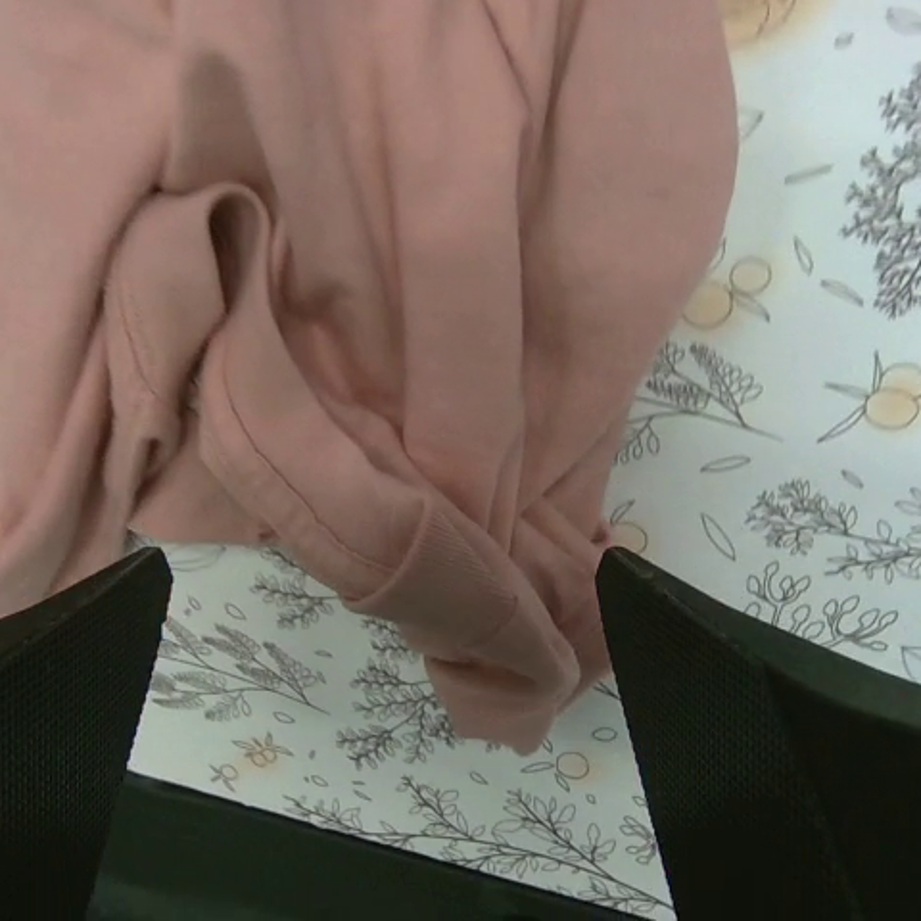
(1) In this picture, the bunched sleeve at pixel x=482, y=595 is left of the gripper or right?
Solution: right
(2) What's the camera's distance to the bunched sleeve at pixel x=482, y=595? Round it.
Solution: 15 centimetres
